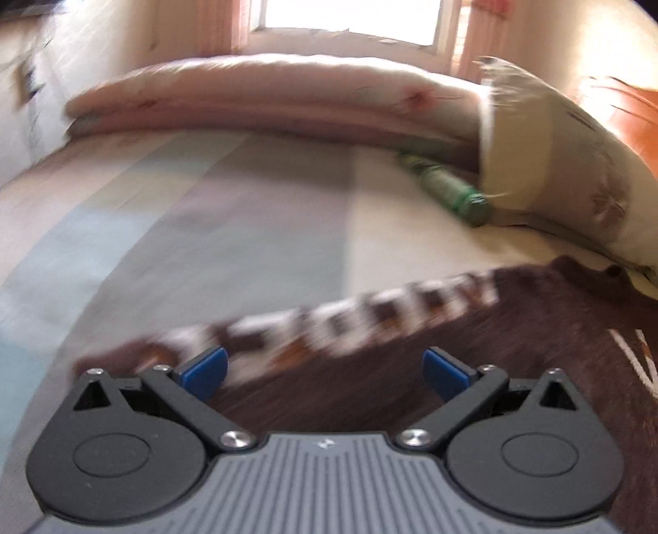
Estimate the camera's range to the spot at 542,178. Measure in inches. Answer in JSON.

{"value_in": 15.7}

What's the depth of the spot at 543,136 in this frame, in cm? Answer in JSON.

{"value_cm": 38.7}

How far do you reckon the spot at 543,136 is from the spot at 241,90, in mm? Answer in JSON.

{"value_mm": 641}

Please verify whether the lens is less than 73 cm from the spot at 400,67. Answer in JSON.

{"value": true}

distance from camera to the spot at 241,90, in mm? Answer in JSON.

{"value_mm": 594}

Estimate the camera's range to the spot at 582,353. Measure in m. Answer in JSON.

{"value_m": 0.242}

